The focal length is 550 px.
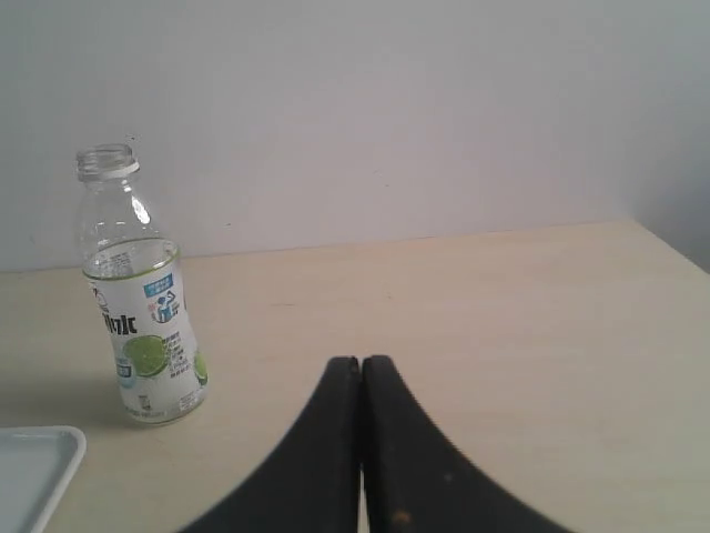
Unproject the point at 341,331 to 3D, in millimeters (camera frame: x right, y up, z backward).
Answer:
(-13, -86, -564)

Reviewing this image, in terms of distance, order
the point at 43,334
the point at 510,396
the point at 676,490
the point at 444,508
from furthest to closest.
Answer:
the point at 43,334, the point at 510,396, the point at 676,490, the point at 444,508

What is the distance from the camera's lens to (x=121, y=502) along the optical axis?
390mm

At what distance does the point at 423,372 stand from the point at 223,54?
0.420m

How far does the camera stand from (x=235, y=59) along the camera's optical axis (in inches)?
25.06

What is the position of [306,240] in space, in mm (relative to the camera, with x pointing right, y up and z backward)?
(-64, 10, -746)

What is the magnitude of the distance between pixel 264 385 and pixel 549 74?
47.1cm

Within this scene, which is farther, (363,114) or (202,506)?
(363,114)

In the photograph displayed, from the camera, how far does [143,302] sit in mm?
418

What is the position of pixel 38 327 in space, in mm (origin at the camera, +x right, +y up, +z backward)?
(-345, -86, -604)

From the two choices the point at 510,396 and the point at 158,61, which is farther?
the point at 158,61

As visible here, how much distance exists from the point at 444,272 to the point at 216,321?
27.1 centimetres

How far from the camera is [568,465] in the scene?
15.38 inches

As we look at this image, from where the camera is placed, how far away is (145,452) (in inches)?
17.04

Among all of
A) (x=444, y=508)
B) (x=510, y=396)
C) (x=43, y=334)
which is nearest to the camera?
(x=444, y=508)

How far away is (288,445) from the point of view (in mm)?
79

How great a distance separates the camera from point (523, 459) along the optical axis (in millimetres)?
399

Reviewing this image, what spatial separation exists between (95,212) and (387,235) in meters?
0.427

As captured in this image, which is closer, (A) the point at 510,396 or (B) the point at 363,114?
(A) the point at 510,396

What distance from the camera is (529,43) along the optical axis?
0.620 meters

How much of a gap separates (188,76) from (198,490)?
0.457m

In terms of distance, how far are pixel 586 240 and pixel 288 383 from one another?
1.427 feet

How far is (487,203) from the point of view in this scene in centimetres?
73.0
